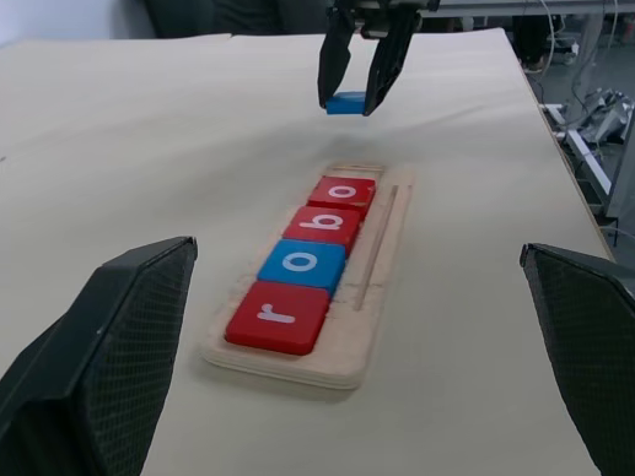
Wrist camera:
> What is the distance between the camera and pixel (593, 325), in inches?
3.0 in
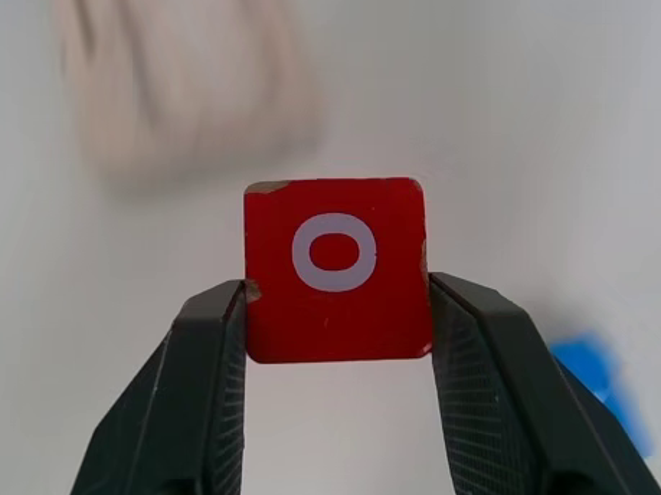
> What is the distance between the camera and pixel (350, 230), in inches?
3.9 in
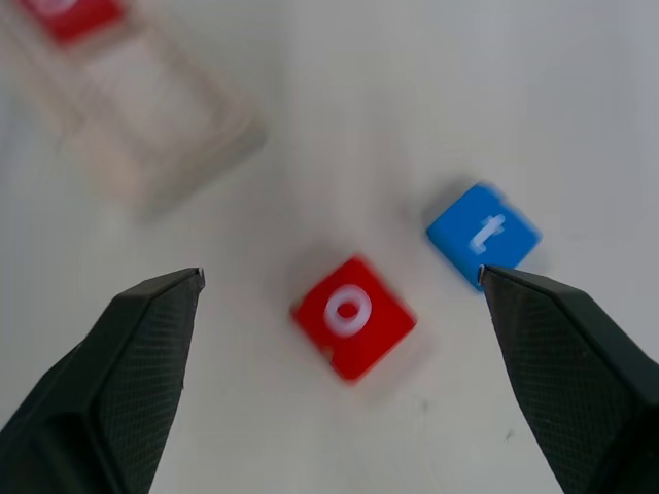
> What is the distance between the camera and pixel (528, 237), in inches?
5.8 in
